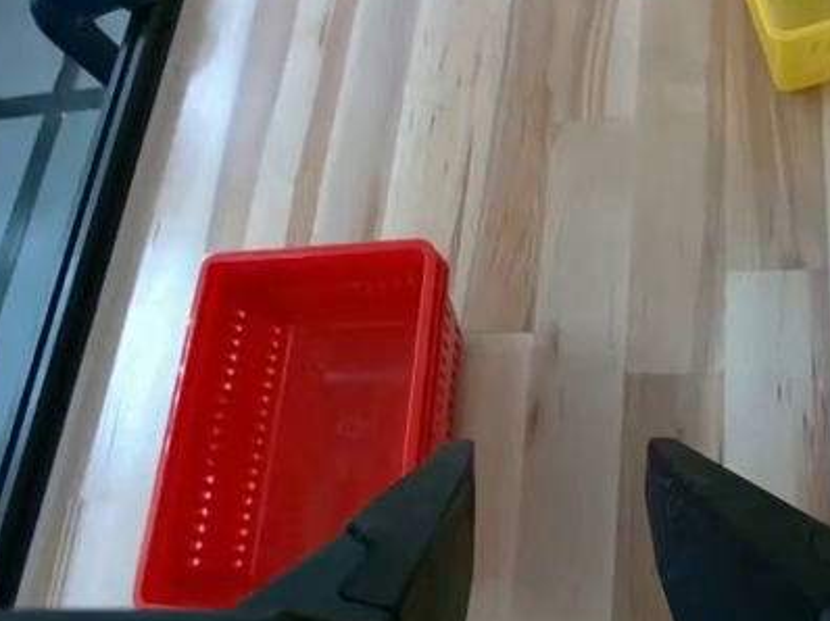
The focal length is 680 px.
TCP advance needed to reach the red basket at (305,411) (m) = 0.208
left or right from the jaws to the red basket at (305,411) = left
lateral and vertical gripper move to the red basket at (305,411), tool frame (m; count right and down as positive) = -0.111, 0.085
